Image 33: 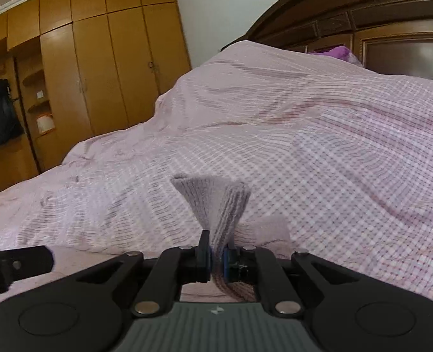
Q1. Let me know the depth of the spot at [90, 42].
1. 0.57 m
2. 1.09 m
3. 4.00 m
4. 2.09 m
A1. 4

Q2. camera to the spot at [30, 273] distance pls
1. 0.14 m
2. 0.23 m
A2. 1

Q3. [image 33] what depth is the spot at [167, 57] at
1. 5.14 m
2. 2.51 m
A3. 2

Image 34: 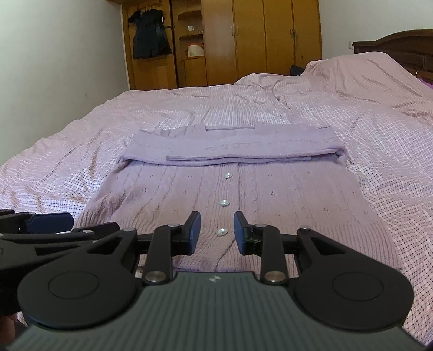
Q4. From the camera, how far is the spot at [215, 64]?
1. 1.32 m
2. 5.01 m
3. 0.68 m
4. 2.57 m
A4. 4

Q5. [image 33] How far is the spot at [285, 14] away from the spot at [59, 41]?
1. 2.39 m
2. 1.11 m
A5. 1

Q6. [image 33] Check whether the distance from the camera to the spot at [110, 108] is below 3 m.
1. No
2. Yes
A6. 2

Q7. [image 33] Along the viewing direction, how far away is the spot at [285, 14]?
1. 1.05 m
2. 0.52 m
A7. 1

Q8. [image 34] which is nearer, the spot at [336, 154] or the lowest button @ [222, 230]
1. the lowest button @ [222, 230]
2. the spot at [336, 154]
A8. 1

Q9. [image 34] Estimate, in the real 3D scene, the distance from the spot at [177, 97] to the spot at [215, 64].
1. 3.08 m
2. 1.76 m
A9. 2

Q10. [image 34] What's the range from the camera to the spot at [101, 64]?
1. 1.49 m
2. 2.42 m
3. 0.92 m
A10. 2

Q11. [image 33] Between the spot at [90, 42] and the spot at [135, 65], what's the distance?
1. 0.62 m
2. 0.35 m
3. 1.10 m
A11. 1

